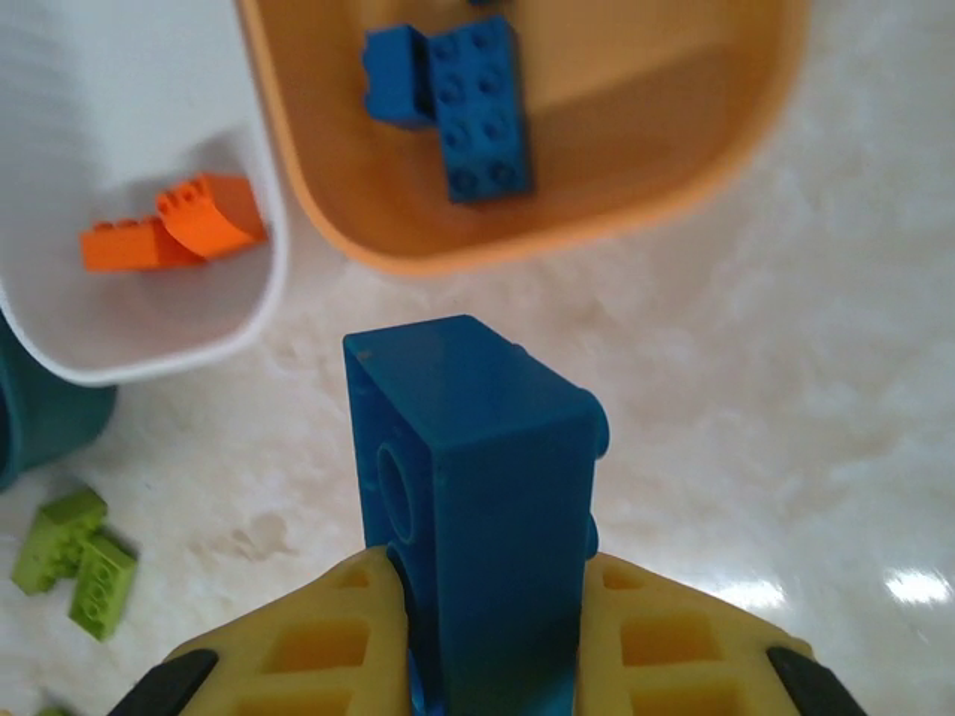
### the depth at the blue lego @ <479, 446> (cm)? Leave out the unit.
6.0

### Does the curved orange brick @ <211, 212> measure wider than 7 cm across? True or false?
False.

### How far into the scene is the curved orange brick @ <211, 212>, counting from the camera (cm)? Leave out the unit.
26.2

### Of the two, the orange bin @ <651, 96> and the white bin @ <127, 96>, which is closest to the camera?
orange bin

